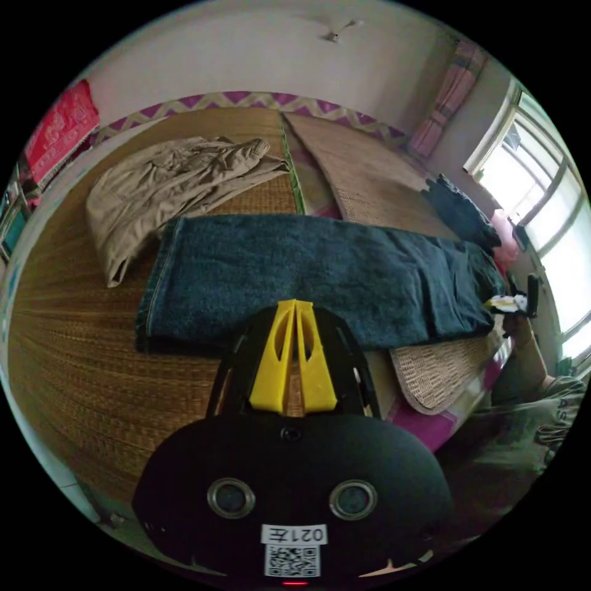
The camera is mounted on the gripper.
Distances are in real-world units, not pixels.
The spot at (446, 225) and the spot at (274, 175) sit about 0.698 m from each other.
The spot at (274, 175) is at a depth of 0.322 m.
The distance from the camera to the spot at (400, 209) exceeds that to the spot at (198, 350) by 0.271 m.
The z-distance from the camera to the spot at (277, 169) is 0.328 m.
Relative to the camera, the spot at (217, 426) sits at a depth of 0.049 m.
The distance between the camera and the spot at (192, 192) comes out to 0.220 m.
Between the spot at (400, 209) and the spot at (277, 169), the distance is 0.381 m.
The direct distance between the spot at (192, 192) and the spot at (198, 350) works out to 0.243 m.
